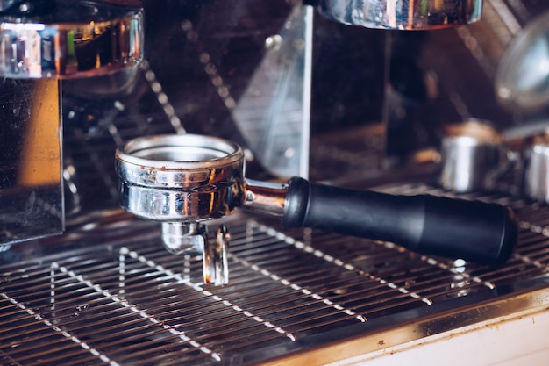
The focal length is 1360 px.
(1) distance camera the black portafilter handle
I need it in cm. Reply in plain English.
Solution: It's roughly 71.8 centimetres from the lens.
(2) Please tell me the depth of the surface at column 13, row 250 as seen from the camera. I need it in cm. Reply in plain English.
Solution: About 74.2 centimetres.
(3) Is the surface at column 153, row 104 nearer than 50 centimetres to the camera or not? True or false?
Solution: False.
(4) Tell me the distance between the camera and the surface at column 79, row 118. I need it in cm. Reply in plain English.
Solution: It's 73.8 centimetres away.
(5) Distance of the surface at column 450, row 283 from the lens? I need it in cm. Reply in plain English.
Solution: Estimated at 72.8 centimetres.
